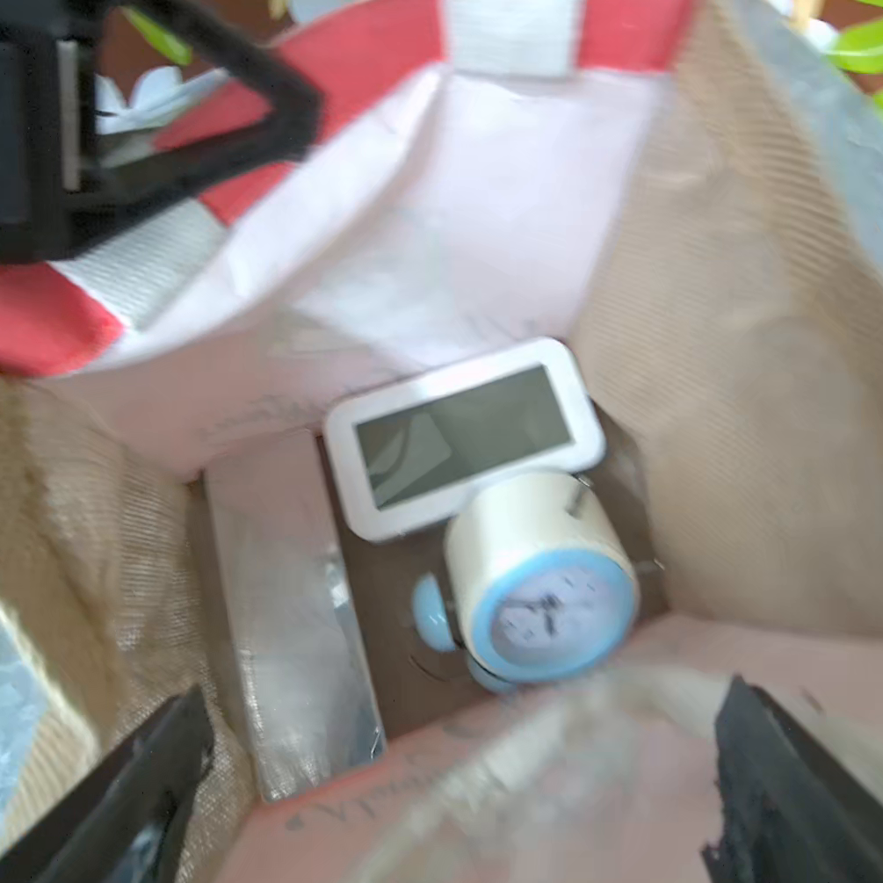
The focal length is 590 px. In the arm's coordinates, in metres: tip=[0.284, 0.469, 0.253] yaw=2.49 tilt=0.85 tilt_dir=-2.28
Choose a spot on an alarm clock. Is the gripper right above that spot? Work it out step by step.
Alarm clock: pixel (538, 563)
Spot straight below the gripper: (425, 673)
Error right in the image ≈ 0.044 m
Error up in the image ≈ 0.041 m
Image right, in the arm's axes = (cos(yaw), sin(yaw)) = (cos(2.49), sin(2.49)) = (-0.795, 0.606)
Image up, in the arm's axes = (-sin(yaw), cos(yaw)) = (-0.606, -0.795)
Move = error right · image right + error up · image up = 0.044 · (-0.795, 0.606) + 0.041 · (-0.606, -0.795) = (-0.060, -0.006) m
New position = tip + move = (0.284, 0.469) + (-0.060, -0.006) = (0.224, 0.463) m
Length of the move = √((-0.060)² + (-0.006)²) = 0.060 m
Lined up (within 0.02 m)? 0.060 ≥ 0.02, so no
